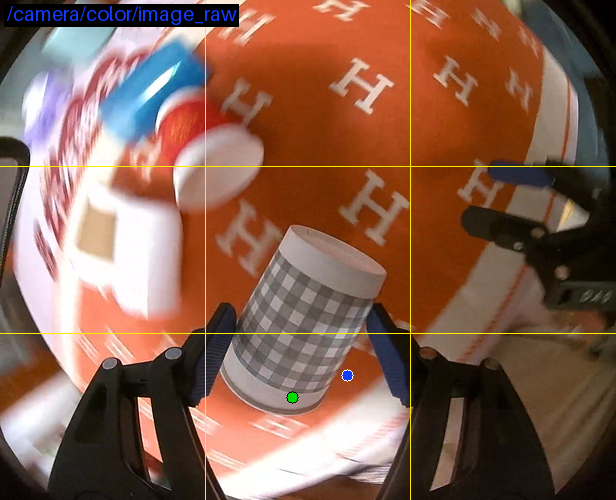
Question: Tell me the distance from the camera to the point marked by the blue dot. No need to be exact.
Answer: 204 millimetres.

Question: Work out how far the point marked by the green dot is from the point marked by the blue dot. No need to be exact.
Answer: 127 millimetres.

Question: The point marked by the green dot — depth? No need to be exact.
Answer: 100 millimetres.

